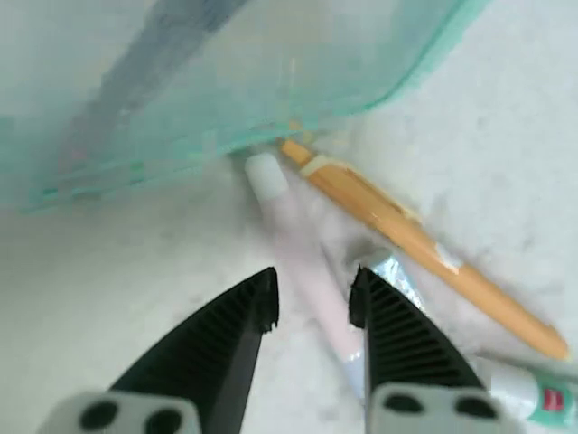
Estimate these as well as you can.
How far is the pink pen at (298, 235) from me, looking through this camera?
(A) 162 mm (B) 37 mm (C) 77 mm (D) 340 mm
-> A
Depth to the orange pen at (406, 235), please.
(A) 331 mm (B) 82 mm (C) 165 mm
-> C
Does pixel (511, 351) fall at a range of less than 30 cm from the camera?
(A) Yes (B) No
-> A
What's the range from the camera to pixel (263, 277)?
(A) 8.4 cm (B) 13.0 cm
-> B
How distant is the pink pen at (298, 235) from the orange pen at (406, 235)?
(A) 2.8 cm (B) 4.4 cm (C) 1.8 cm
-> B
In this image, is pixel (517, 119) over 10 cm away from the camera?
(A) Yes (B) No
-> A
